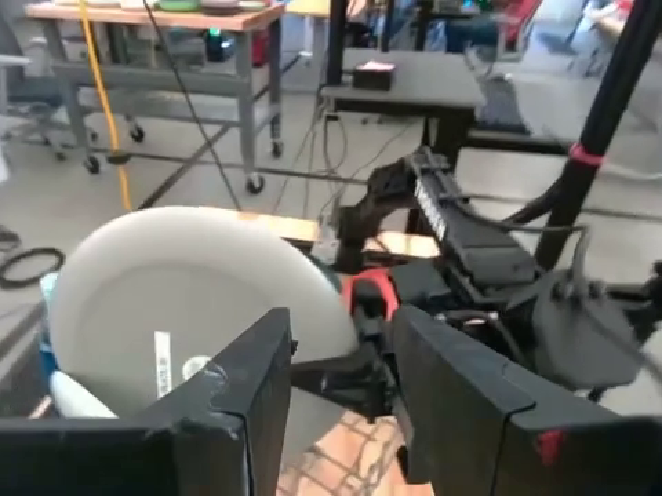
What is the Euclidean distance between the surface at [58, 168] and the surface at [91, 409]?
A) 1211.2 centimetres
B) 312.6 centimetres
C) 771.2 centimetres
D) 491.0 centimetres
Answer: B
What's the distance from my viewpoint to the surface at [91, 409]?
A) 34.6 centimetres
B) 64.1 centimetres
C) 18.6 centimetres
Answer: A
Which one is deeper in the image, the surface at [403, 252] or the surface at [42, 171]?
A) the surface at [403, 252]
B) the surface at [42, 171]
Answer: B
